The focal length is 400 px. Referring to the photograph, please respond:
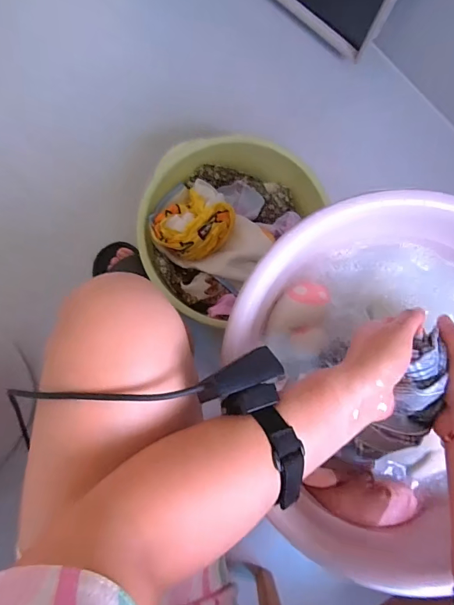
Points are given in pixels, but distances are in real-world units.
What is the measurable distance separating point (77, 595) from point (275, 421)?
17.0cm

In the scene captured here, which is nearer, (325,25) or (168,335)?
(168,335)

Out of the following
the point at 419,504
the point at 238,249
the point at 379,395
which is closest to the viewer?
the point at 379,395

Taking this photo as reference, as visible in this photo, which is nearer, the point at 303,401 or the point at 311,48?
the point at 303,401

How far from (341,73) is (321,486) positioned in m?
0.902

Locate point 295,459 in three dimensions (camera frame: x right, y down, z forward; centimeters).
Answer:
(5.2, 11.9, 30.0)

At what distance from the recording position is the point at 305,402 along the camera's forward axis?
32.1 cm

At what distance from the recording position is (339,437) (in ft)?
1.092

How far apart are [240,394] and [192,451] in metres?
0.056

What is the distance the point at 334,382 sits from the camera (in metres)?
0.337

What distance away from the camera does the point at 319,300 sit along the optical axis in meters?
0.472

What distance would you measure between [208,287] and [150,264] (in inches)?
4.32

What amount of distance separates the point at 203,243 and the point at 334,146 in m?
0.533

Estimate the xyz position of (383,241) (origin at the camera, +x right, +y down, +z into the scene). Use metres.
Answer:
(0.194, -0.076, 0.501)

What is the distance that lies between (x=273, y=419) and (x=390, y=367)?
0.124m

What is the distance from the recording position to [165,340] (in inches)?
12.23

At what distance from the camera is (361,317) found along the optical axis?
0.493m

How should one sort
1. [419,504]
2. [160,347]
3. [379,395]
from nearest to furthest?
[160,347] → [379,395] → [419,504]

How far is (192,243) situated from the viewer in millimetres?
695

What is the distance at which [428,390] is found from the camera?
1.222 ft

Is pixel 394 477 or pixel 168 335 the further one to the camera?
pixel 394 477

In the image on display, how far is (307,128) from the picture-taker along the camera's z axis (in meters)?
1.025

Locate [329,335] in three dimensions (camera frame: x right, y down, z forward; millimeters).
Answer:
(122, 39, 478)
